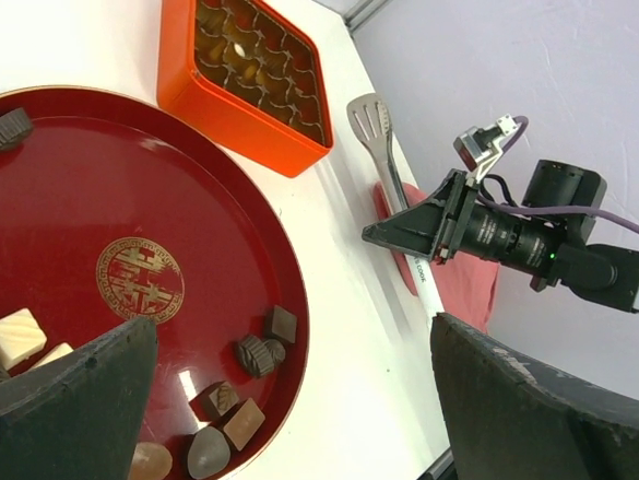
Give the lateral move that would center the gripper on the red plate near (x=108, y=224). (Unit: inches) Return JSON. Use signs: + is right. -> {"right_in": -5.4}
Given the gripper's current pointing direction, how far ahead of the fingertips is the red plate near (x=108, y=224)? (Unit: inches) Return JSON. -> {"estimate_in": 6.4}
How far would my fingertips travel in a straight line to get to the orange box near (x=240, y=75)? (Unit: inches) Return JSON. -> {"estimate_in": 15.8}
